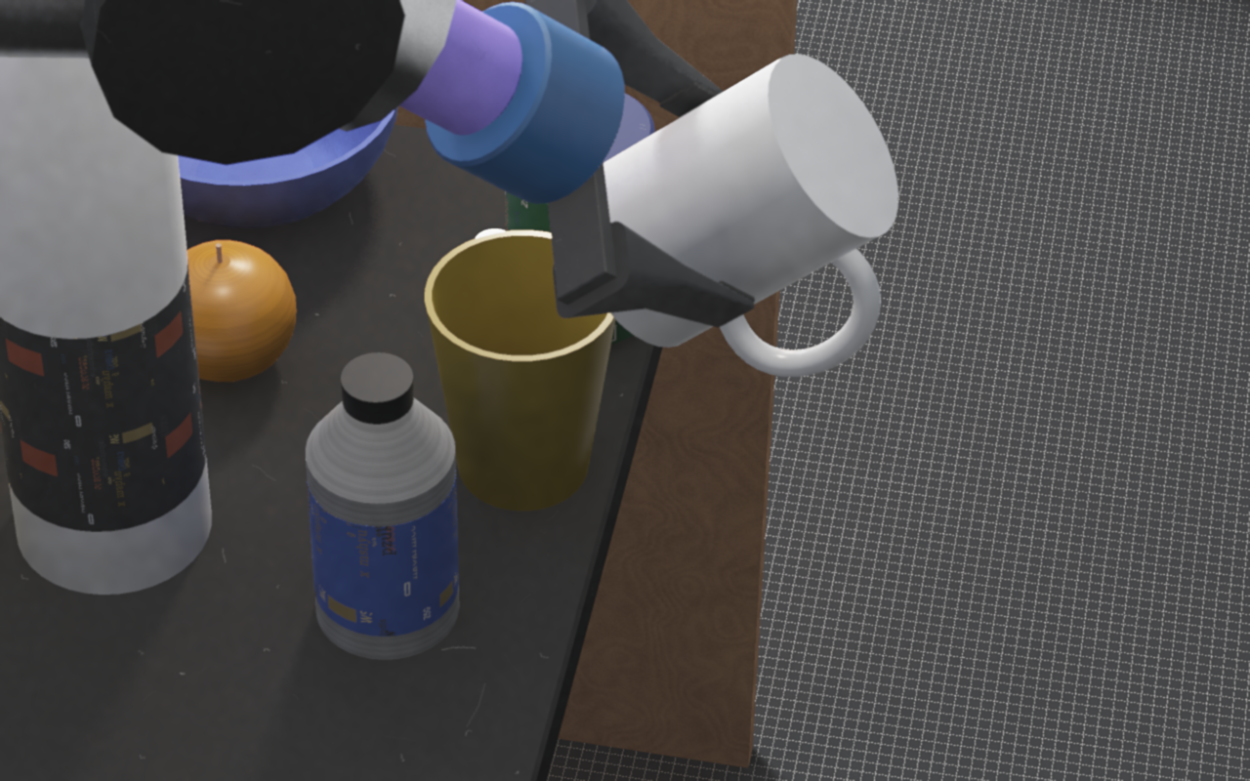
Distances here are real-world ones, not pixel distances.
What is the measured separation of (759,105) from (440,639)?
0.398m

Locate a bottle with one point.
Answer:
[383, 515]

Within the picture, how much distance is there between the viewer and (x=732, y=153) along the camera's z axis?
1.247 meters

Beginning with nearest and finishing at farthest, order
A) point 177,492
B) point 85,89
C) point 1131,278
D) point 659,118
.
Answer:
point 85,89, point 177,492, point 659,118, point 1131,278

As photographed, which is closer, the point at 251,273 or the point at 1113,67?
the point at 251,273

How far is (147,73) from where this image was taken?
108.1cm

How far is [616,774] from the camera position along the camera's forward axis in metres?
2.517

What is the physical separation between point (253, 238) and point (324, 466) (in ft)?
0.943

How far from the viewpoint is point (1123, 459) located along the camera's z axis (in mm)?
2756

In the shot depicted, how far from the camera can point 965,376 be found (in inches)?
111.07

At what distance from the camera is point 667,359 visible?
2.266m

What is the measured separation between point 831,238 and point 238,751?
40.9 cm

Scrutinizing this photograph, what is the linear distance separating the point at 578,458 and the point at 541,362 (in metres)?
0.083

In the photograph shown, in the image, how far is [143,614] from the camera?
5.143 ft

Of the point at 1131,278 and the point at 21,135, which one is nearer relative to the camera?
the point at 21,135

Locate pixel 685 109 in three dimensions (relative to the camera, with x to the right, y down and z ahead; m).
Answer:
(0.022, -0.103, 1.301)

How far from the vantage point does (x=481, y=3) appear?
6.880ft

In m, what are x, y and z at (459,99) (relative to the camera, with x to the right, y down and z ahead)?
(-0.055, -0.096, 1.174)
